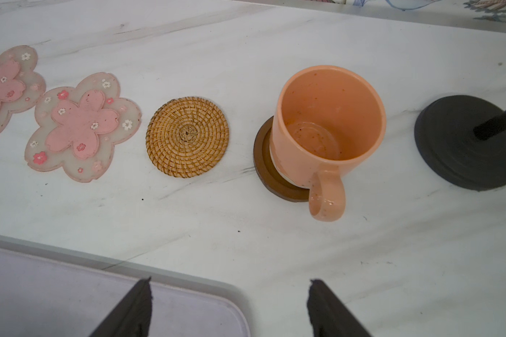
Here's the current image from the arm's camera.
Is the brown coaster seen at (269, 173) leftward or rightward of the gripper?
right

Project the fingertip-to-brown coaster seen at (269, 173) vector onto the approach axis: how long is it?
18.6cm

how far do I still have to push forward to be even with the peach mug seen at (328, 127)
20.7cm

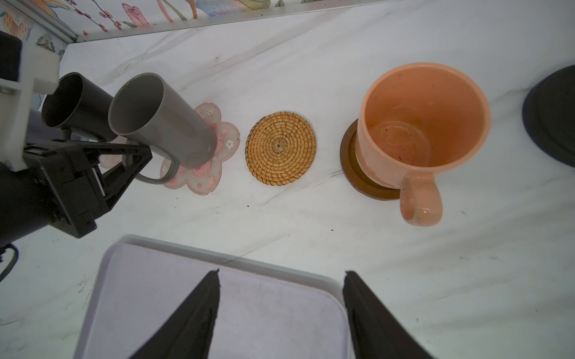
Is the speckled peach mug seen at (423, 124) leftward or rightward of the gripper?
right

Project the fingertip-to-speckled peach mug seen at (423, 124) vector onto the approach axis: how long is it?
15.8cm

